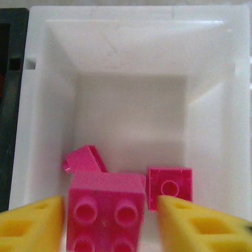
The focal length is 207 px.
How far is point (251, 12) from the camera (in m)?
0.184
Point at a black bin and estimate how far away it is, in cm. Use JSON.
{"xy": [15, 105], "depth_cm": 11.3}
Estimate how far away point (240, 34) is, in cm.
10.5
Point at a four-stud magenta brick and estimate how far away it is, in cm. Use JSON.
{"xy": [105, 210], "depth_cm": 7.9}
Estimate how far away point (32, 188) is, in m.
0.112
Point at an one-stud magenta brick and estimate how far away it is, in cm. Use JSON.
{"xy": [169, 186], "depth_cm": 15.4}
